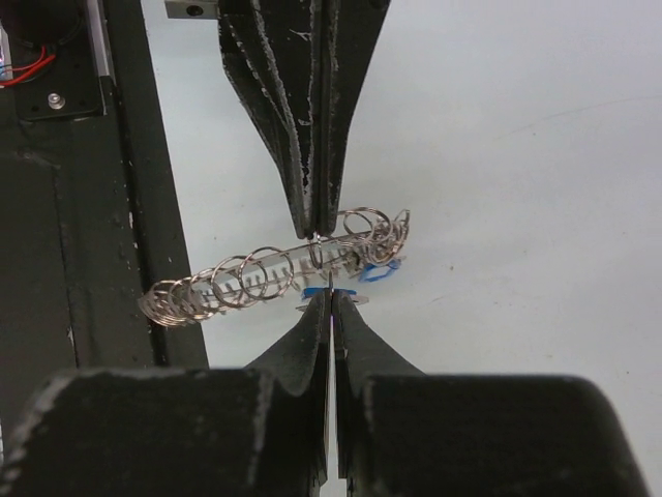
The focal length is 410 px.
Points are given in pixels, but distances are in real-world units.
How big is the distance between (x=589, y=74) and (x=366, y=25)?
49.3cm

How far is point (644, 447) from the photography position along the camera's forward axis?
0.396m

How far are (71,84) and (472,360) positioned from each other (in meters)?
0.456

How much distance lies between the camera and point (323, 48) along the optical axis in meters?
0.126

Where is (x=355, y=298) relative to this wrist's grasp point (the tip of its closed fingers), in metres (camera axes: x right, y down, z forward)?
(0.019, 0.028, 0.230)

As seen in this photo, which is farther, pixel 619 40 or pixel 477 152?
pixel 619 40

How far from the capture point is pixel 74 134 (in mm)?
367

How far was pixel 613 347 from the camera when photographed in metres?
0.413

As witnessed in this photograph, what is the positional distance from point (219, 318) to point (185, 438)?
0.342 meters

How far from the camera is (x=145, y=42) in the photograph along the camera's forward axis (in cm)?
40.5

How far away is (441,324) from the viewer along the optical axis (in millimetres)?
387

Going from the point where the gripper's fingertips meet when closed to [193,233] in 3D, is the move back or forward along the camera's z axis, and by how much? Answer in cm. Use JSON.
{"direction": "forward", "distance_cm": 22.1}

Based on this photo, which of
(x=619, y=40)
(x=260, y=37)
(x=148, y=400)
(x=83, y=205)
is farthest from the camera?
(x=619, y=40)

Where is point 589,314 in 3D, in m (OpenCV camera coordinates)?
(0.263, 0.066, 0.417)

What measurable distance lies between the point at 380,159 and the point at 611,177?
27.6 cm

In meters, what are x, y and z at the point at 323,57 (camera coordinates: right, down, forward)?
(-0.004, -0.061, 0.127)

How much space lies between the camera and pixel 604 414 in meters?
0.032

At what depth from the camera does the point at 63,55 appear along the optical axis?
1.232 feet

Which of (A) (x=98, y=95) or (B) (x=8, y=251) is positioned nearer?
(B) (x=8, y=251)

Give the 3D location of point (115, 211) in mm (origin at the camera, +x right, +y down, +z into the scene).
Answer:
(-197, -35, 359)

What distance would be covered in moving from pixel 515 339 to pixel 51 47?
523mm

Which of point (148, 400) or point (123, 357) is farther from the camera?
point (123, 357)

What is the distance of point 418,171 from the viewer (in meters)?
0.420

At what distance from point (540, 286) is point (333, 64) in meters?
0.368

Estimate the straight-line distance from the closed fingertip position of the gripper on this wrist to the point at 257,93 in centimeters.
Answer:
8.1

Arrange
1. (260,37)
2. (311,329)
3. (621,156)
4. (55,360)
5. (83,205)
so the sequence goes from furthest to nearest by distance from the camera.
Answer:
(621,156) → (83,205) → (55,360) → (260,37) → (311,329)

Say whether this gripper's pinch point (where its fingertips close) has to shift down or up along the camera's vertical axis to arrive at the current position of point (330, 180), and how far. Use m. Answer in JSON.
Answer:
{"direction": "up", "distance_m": 0.041}
